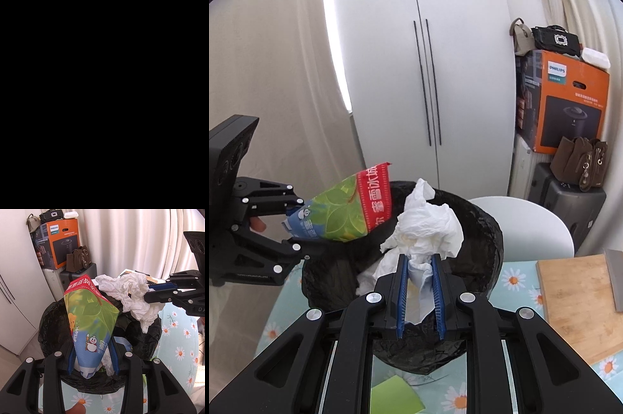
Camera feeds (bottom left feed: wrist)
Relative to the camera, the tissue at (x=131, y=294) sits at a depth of 13 cm.
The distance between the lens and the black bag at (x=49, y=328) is 20 cm.
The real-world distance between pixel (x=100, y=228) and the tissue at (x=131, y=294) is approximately 103 cm.
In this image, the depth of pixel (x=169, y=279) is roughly 13 cm.
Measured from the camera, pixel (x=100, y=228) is 74 cm away.
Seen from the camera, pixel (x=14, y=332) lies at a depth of 77 cm.
